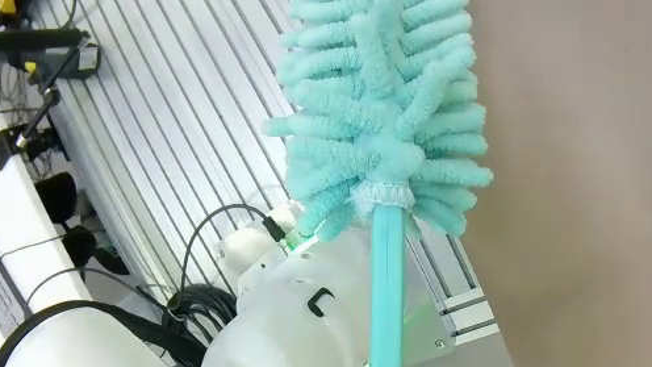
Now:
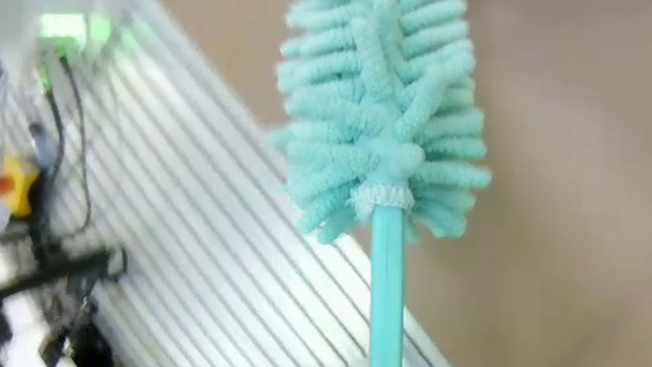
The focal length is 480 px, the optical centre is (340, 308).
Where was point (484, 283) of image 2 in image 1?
hidden
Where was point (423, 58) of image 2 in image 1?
moved
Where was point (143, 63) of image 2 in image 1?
out of view
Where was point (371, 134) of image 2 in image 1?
moved
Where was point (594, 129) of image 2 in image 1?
out of view
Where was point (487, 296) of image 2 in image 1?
hidden
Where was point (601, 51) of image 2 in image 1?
out of view
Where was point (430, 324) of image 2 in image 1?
hidden
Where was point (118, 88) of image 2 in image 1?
out of view
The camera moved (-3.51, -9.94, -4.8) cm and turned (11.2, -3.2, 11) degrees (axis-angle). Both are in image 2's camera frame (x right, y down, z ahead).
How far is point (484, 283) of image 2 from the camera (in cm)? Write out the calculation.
Same point in image 1: hidden, so can't triangulate
Depth by eye ~ 36.9 cm
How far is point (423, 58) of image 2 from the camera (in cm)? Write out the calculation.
Same point in image 1: it moved, so can't triangulate
Depth by eye ~ 12.6 cm
